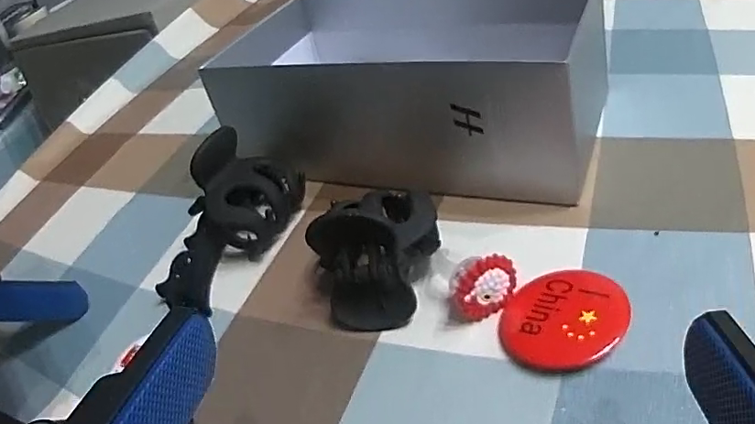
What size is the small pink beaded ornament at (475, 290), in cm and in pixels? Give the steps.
True span ≈ 2.6 cm
Edge pixels: (457, 316), (503, 254)
Span in pixels = √((503 − 457)² + (316 − 254)²) = 77 px
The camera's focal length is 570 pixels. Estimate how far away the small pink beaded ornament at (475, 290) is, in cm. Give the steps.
Distance from the camera = focal length × true span ÷ span in pixels = 570 × 2.6 ÷ 77 = 19.2 cm
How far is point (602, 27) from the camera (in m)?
0.264
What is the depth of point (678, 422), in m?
0.139
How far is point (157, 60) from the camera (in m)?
0.471
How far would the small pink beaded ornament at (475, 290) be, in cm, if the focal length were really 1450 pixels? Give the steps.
Distance from the camera = focal length × true span ÷ span in pixels = 1450 × 2.6 ÷ 77 = 49.0 cm
